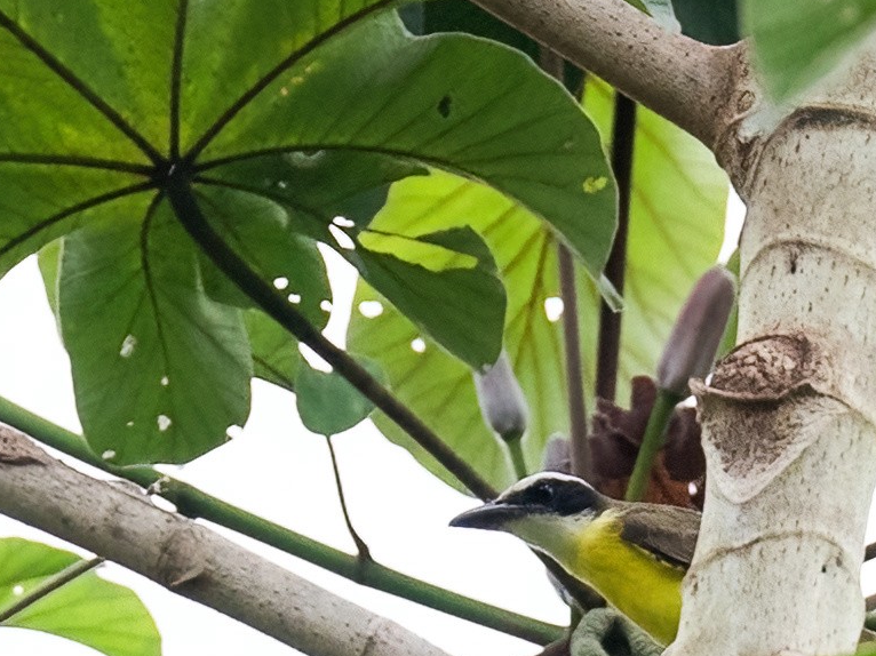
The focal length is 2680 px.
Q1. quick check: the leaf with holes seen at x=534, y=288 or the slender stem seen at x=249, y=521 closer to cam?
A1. slender stem

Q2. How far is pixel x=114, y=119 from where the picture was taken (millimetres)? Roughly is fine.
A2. 840

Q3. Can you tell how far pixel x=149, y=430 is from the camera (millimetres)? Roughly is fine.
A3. 888

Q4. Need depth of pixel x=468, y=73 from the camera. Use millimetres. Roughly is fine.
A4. 813

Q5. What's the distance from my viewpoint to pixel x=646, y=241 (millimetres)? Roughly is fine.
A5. 1041

